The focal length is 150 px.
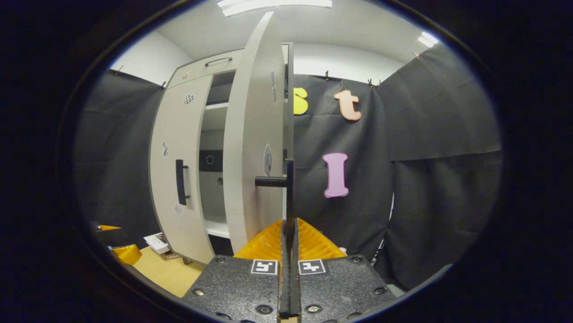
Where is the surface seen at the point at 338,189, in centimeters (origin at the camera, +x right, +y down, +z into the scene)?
(32.4, 17.2, 85.6)

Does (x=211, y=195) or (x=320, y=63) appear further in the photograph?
(x=320, y=63)

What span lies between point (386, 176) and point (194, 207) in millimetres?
1089

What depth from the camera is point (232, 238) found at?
0.326ft

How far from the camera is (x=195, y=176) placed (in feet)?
1.150

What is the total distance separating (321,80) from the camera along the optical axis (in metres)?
0.913

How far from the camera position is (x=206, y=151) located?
0.659 metres

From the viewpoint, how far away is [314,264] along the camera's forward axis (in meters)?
0.060

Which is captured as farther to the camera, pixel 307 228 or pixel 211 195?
pixel 211 195

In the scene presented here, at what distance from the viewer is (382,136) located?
852mm

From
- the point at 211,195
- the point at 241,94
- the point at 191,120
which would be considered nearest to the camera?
the point at 241,94

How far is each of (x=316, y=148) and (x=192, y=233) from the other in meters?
0.818

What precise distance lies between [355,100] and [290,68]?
2.521 feet

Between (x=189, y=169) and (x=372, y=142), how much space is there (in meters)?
1.034

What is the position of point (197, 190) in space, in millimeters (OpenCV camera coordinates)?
(-263, 85, 353)

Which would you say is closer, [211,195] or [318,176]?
[211,195]

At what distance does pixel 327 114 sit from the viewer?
88.8 cm

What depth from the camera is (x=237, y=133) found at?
0.101 m

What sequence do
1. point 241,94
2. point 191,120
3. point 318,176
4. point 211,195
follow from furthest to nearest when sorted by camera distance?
point 318,176 → point 211,195 → point 191,120 → point 241,94

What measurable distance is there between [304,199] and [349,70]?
126.9 cm

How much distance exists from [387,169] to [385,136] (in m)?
0.272

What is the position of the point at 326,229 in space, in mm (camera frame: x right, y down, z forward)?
(270, 512, 884)

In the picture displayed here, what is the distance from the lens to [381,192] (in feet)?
2.759
